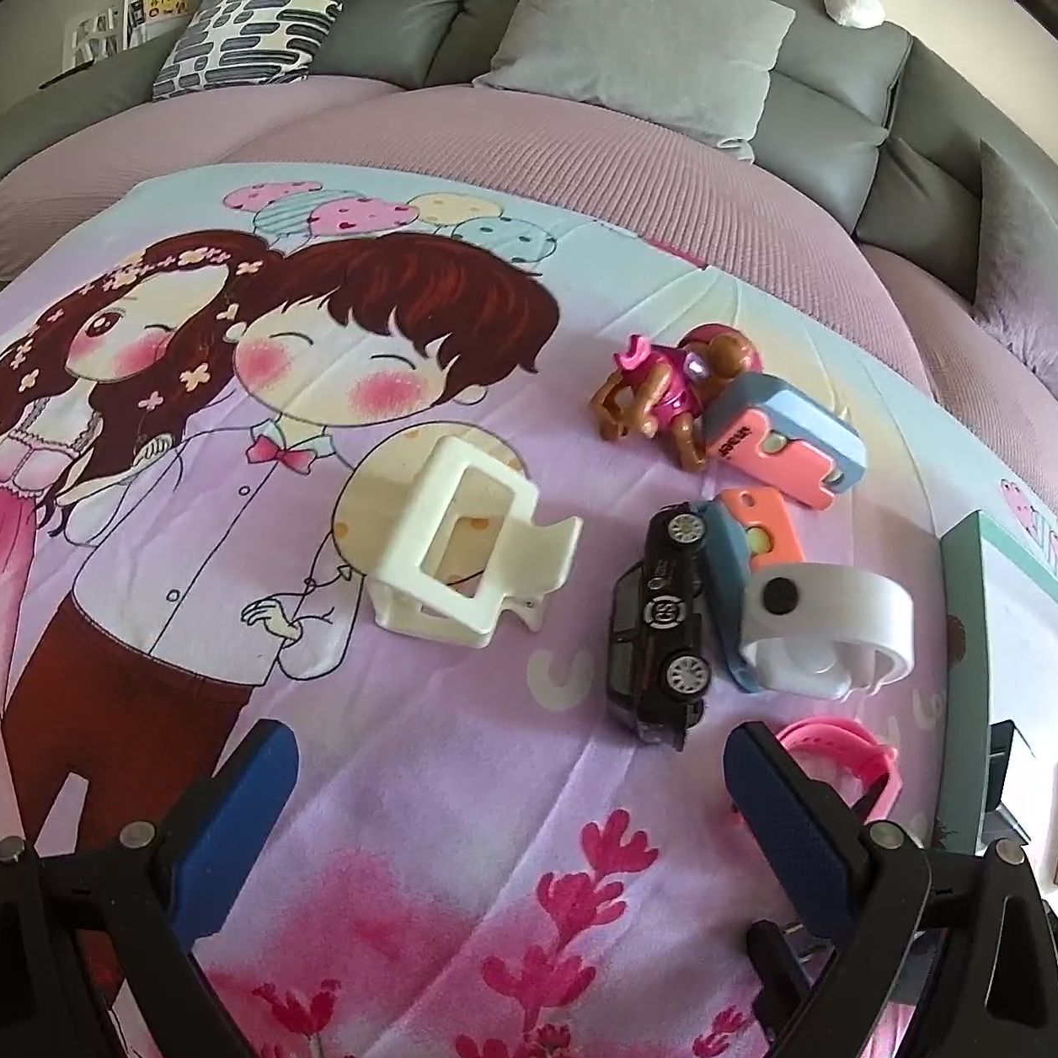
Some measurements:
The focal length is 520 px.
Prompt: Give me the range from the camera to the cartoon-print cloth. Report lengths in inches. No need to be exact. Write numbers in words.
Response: Five inches

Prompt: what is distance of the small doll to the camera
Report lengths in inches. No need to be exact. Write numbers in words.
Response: Seven inches

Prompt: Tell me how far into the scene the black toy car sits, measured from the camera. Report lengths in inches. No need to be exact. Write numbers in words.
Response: Five inches

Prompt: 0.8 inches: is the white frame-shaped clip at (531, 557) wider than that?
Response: Yes

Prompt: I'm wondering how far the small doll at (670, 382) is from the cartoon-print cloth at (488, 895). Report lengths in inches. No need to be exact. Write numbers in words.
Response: Seven inches

